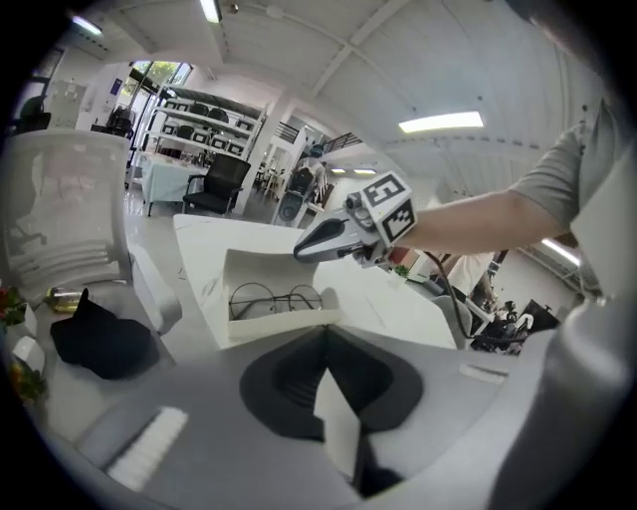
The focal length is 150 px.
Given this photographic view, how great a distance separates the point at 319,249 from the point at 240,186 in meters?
1.956

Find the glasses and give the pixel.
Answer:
(275, 299)

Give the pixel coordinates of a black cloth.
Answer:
(101, 340)

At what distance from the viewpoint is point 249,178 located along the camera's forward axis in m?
2.650

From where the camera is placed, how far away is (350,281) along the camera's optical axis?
408 millimetres

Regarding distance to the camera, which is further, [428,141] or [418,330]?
[428,141]

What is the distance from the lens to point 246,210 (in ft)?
10.354

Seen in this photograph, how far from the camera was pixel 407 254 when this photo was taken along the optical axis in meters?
3.612

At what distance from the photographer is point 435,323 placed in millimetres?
407

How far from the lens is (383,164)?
4171 mm

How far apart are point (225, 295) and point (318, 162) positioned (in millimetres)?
2406

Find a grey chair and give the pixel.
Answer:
[150,299]

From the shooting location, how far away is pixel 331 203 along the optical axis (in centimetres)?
596.4

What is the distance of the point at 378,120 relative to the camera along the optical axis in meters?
2.285

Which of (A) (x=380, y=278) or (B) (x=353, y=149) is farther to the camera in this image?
(B) (x=353, y=149)

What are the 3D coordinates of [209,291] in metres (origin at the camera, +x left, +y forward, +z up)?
(0.147, 0.166, -0.051)

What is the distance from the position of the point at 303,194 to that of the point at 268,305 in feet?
6.925

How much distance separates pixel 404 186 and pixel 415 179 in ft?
15.338

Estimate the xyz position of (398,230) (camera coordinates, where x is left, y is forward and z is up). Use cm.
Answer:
(-11.0, 19.9, 3.2)

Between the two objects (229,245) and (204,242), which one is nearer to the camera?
(204,242)

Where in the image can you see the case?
(275,322)
